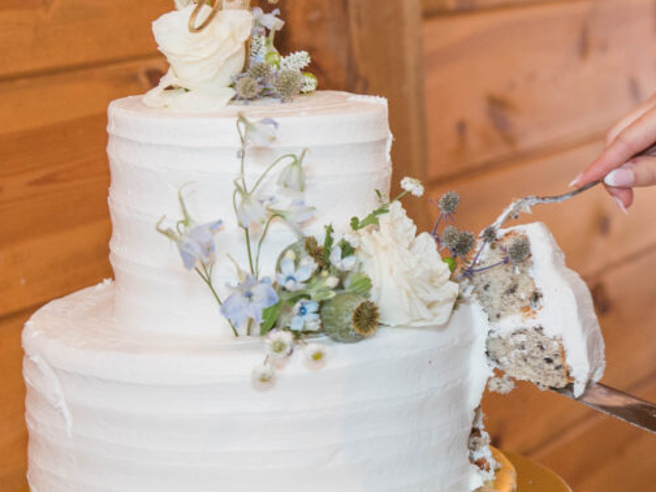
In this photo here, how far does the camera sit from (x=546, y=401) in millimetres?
2012

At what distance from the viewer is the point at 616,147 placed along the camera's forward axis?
1.16 meters

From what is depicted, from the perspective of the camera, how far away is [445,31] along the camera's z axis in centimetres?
179

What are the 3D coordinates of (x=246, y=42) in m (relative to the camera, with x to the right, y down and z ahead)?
(-0.06, -0.15, 1.05)

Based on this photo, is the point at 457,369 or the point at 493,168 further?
the point at 493,168

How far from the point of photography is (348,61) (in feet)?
4.97

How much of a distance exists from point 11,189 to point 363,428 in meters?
0.49

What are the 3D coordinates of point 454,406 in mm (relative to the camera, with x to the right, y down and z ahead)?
(93, 119, 1009)

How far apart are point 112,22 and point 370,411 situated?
1.91 feet

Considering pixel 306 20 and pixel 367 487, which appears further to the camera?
pixel 306 20

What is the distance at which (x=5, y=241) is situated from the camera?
4.20ft

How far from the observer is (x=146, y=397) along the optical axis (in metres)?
0.95

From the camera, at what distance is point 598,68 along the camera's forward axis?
85.0 inches

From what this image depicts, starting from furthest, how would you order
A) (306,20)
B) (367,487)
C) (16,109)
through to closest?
1. (306,20)
2. (16,109)
3. (367,487)

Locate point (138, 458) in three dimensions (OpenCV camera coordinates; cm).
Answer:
(-13, 15, 96)

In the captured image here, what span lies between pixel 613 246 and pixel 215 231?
1.34 meters

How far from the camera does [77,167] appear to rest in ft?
4.41

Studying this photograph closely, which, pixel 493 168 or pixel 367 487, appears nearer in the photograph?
pixel 367 487

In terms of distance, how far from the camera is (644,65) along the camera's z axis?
2284 millimetres

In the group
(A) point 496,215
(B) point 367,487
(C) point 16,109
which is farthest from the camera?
(A) point 496,215

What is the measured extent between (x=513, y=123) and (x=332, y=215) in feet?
3.29

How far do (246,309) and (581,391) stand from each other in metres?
0.28

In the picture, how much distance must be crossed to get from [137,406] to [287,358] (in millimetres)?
109
